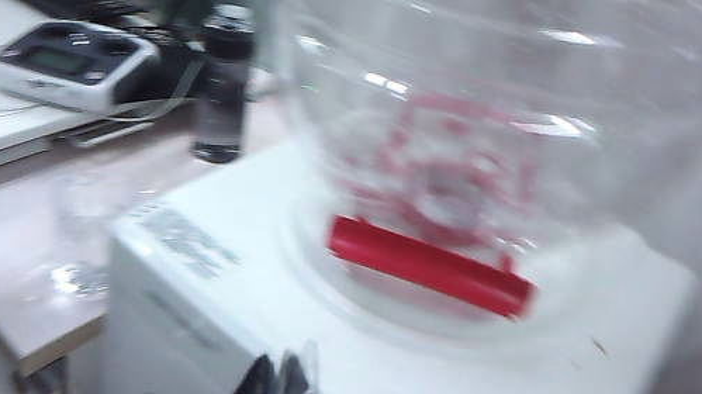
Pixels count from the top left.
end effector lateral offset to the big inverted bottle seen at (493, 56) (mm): right: 70
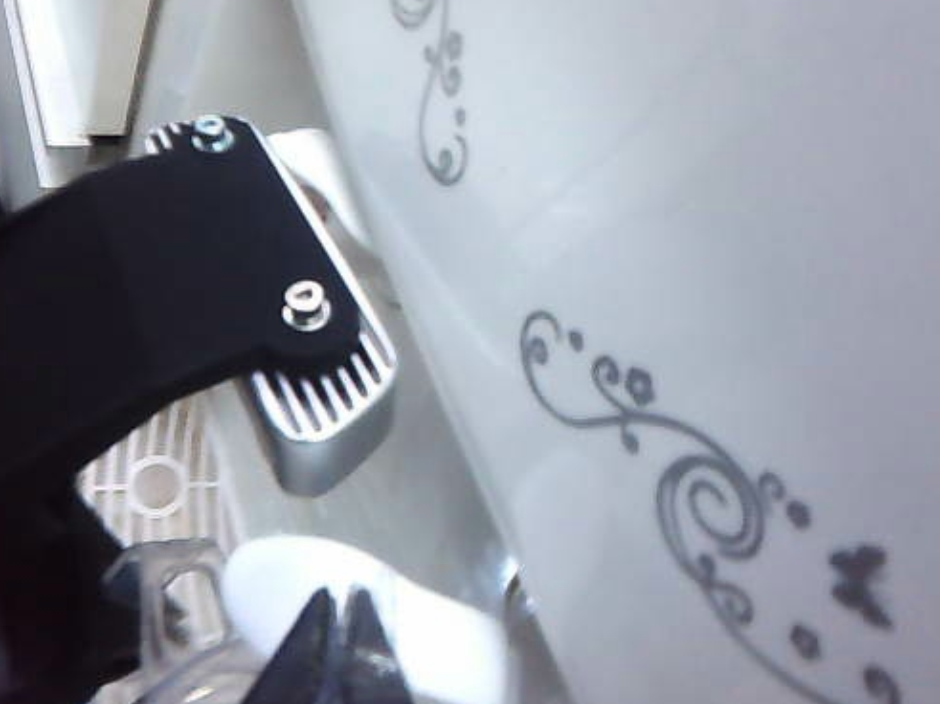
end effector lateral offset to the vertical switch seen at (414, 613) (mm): right: 8
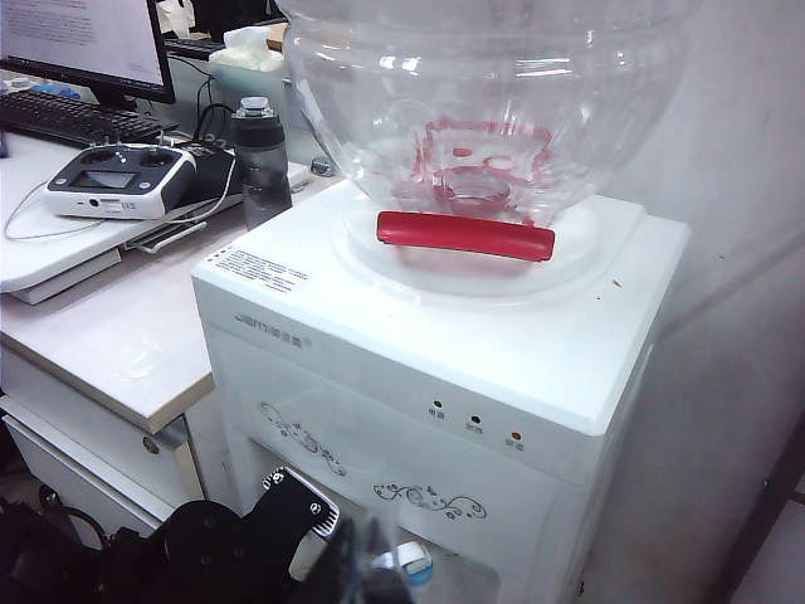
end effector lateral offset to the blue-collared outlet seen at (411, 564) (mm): right: 7
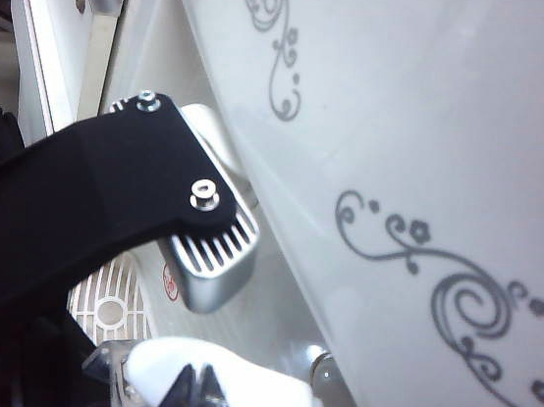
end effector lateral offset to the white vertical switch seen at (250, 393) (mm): right: 12
